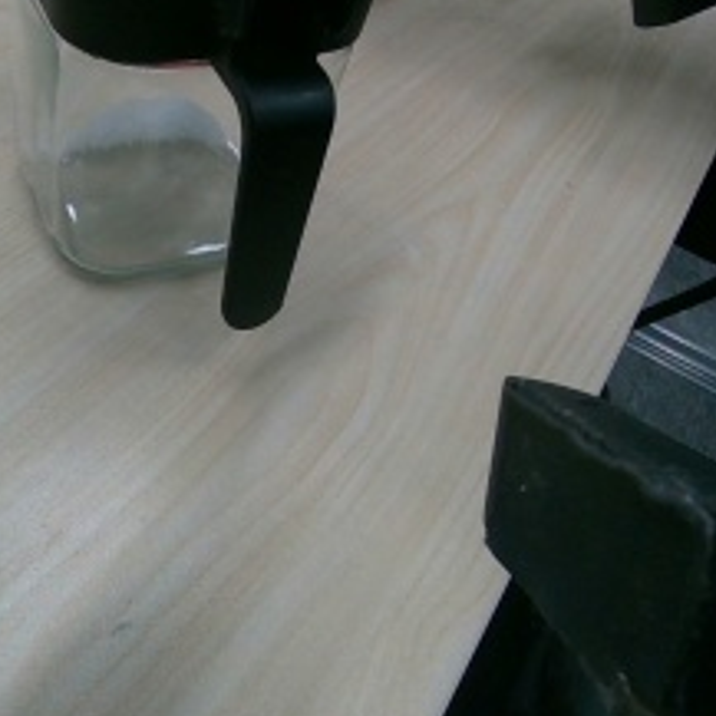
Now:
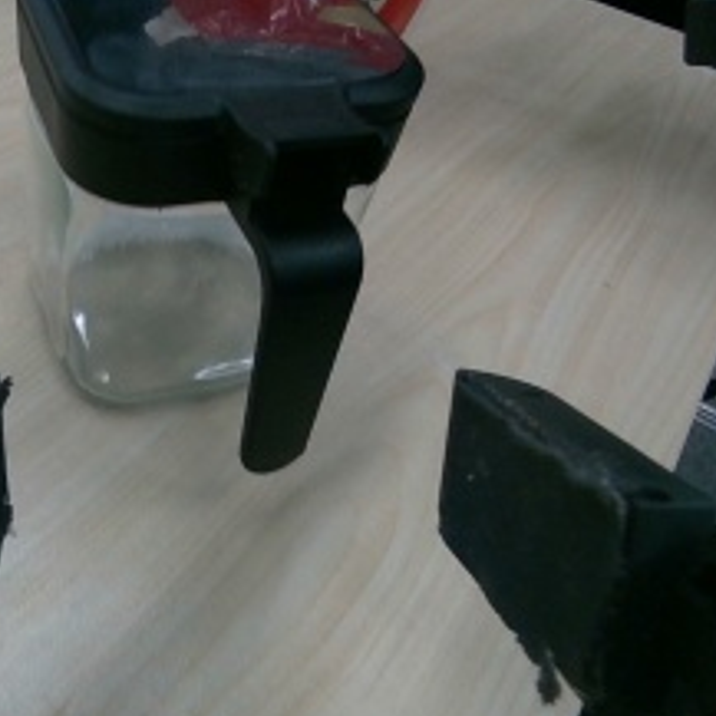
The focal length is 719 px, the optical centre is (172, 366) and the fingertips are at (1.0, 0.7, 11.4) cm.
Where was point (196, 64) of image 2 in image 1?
out of view
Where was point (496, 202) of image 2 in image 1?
[467, 109]
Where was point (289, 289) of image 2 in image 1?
[267, 132]
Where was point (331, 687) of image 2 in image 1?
[306, 518]
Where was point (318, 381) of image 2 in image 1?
[292, 233]
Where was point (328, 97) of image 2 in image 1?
out of view
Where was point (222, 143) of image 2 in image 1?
out of view
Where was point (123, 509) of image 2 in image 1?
[112, 369]
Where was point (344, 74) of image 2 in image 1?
out of view
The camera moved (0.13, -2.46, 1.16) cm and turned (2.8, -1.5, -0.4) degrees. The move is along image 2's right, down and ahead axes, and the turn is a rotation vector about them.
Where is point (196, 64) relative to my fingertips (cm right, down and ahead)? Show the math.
In image 1: out of view, so can't triangulate
Depth by eye ~ 13.0 cm
Right of the camera = (x - centre x) * depth / focal length = (196 - 172) * 13.0 / 719 = 0.4 cm
Down from the camera = (y - centre y) * depth / focal length = (64 - 366) * 13.0 / 719 = -5.5 cm
From the fingertips = (right, down, depth) - fingertips = (0.4, -5.5, 13.0) - (1.0, 0.7, 11.4) = (-0.6, -6.2, 1.6) cm
Between the fingers? no
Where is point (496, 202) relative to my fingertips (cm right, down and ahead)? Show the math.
In image 1: (467, 109)
Lens distortion: small
Without the rotation = (467, 109) rotated by (-2.8, 1.5, 0.4) degrees = (486, 147)
Disparity in y = 147 - 202 = -55 px
Pixels from centre = 147 - 366 = -219 px
Depth = (focal length * move down - pixels from centre * move ahead) / disparity = (719 * (-2.46) - (-219) * 1.16) / (-55) = (-1768.74 - (-254.04)) / (-55) = -1514.7 / (-55) = 27.5 cm
Right of the camera = (x - centre x) * depth / focal length = (496 - 172) * 27.5 / 719 = 12.4 cm
Down from the camera = (y - centre y) * depth / focal length = (202 - 366) * 27.5 / 719 = -6.3 cm
From the fingertips = (right, down, depth) - fingertips = (12.4, -6.3, 27.5) - (1.0, 0.7, 11.4) = (11.4, -7.0, 16.1) cm
Between the fingers? no
